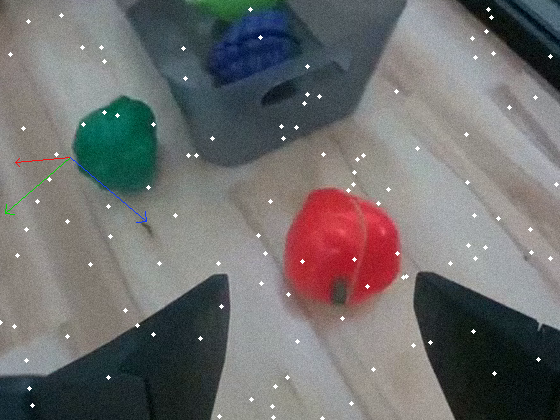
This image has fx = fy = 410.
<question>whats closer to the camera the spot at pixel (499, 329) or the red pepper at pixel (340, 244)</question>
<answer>the spot at pixel (499, 329)</answer>
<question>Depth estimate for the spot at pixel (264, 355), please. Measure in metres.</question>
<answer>0.218 m</answer>
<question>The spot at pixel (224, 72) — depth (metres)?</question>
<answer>0.269 m</answer>
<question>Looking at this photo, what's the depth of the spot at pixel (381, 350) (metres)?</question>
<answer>0.219 m</answer>
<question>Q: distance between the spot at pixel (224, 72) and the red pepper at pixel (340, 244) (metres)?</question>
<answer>0.145 m</answer>
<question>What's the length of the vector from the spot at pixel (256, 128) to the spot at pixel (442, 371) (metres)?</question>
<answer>0.176 m</answer>
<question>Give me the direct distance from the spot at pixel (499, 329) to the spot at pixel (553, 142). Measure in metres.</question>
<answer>0.265 m</answer>
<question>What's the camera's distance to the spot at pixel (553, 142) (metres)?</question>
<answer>0.279 m</answer>
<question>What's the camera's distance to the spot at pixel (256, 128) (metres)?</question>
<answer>0.238 m</answer>
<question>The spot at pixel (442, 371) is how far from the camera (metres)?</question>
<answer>0.090 m</answer>
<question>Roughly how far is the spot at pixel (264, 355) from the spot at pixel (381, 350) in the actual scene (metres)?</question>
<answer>0.063 m</answer>
